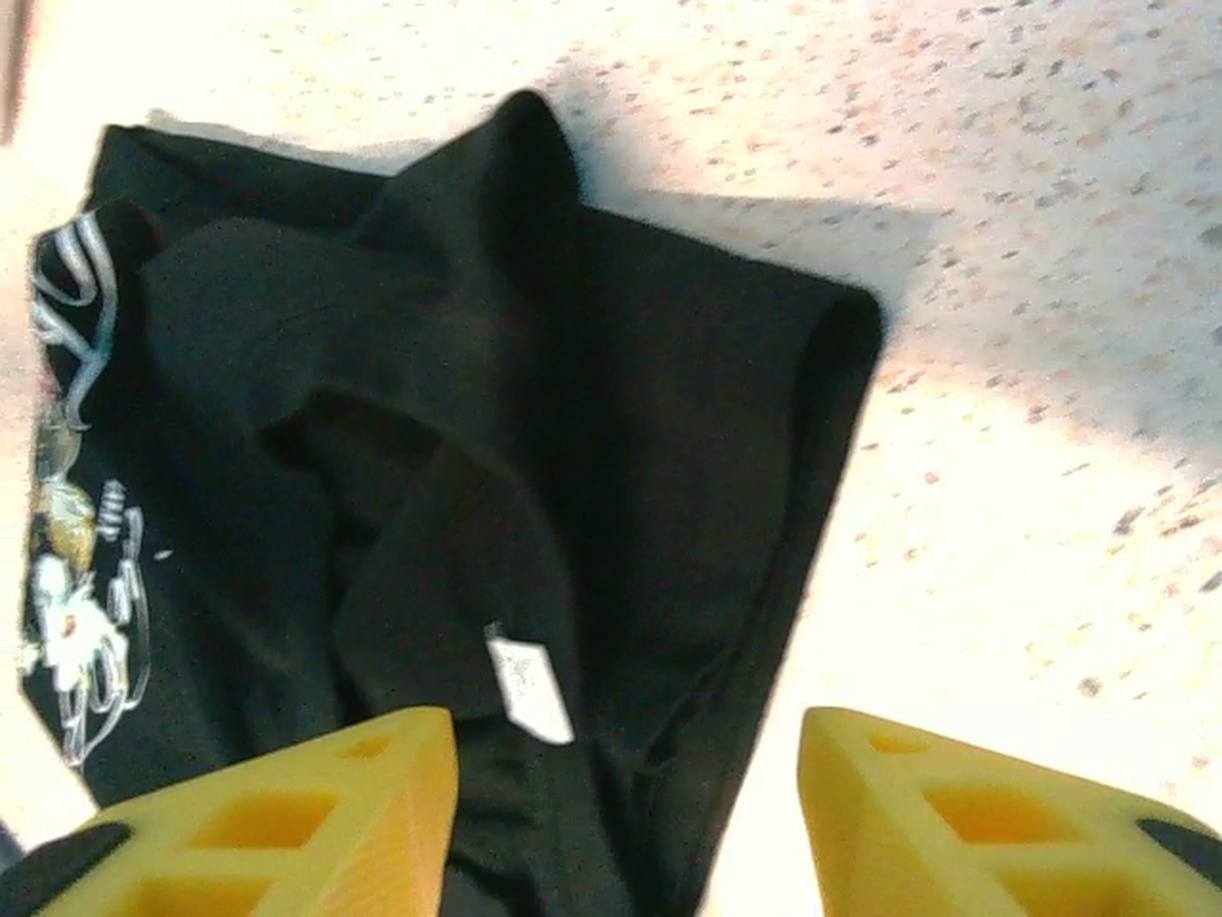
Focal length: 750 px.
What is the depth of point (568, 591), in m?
0.162
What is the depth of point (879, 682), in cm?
16.1
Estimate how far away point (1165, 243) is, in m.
0.132
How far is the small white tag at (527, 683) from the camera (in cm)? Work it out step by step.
Real span: about 2.7 cm
Endpoints: (514, 640), (546, 742)
Apparent span = sqrt((546 - 514)^2 + (742 - 640)^2) = 107 px
Depth = focal length * real span / apparent span = 750 * 2.7 / 107 = 18.9 cm
